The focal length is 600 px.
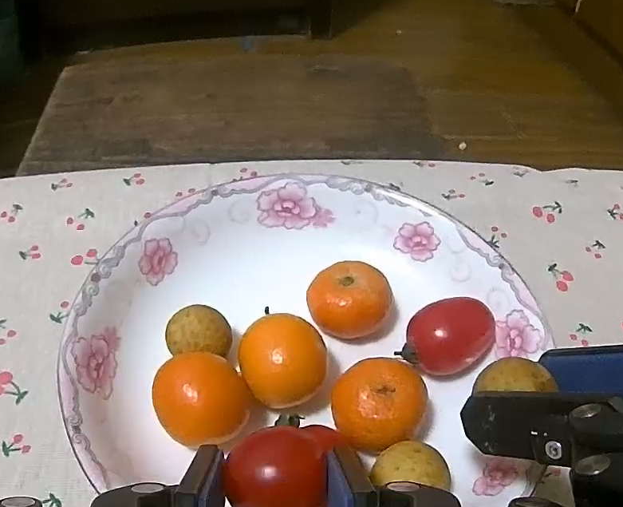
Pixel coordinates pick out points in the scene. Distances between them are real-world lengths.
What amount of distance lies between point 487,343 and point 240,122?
0.760 ft

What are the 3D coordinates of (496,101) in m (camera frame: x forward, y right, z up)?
(0.956, 0.312, 0.262)

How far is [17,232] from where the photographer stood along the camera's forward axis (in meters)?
0.290

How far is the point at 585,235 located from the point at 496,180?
0.198 ft

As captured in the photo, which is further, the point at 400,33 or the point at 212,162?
the point at 400,33

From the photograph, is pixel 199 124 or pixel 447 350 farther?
pixel 199 124

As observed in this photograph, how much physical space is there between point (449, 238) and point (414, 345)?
59 millimetres

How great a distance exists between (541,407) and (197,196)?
0.581 ft

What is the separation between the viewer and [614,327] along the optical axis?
0.273m

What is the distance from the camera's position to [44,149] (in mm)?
361

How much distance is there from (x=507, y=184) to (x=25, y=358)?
0.269m

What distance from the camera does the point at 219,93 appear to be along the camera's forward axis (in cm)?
41.5

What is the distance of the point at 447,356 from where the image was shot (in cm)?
22.8

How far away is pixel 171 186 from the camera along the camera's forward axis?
0.315m

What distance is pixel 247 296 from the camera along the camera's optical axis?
0.859ft

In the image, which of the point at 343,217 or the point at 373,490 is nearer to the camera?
the point at 373,490

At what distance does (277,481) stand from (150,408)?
9.6 centimetres

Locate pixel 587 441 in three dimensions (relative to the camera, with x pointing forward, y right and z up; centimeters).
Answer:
(11.9, 6.2, -4.0)

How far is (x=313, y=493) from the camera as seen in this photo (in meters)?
0.138

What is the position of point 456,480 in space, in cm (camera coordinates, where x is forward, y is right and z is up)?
(20.2, 5.4, -8.1)

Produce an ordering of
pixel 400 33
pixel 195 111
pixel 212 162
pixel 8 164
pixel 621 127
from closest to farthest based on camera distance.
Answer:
pixel 212 162, pixel 195 111, pixel 8 164, pixel 621 127, pixel 400 33

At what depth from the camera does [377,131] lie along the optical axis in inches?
15.55

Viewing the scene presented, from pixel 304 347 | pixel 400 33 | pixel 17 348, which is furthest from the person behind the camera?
pixel 400 33
